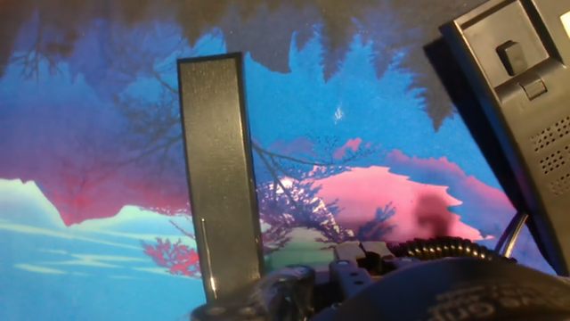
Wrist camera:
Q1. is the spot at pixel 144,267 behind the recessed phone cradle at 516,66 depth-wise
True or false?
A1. True

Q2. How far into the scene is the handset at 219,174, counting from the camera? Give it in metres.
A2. 0.276 m or so.

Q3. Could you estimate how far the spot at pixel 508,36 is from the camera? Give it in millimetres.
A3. Around 258 mm.

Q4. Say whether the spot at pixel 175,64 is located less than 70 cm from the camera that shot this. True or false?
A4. True

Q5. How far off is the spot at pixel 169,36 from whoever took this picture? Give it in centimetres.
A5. Approximately 31.0 cm.

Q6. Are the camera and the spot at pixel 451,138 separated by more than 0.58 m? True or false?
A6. False

